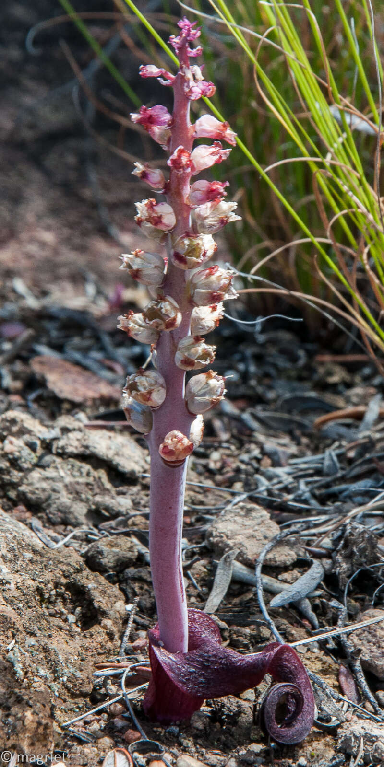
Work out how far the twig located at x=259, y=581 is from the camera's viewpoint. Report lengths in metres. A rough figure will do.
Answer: 0.26 metres
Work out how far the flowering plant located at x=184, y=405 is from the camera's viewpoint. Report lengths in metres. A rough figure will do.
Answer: 0.21 metres
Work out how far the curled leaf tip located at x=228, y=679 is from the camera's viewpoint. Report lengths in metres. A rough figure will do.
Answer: 0.22 metres
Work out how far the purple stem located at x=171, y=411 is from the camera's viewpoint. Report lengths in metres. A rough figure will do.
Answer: 0.21 metres
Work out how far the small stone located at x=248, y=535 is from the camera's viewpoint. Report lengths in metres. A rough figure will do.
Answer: 0.28 metres
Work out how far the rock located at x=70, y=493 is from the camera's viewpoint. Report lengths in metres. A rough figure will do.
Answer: 0.29 metres
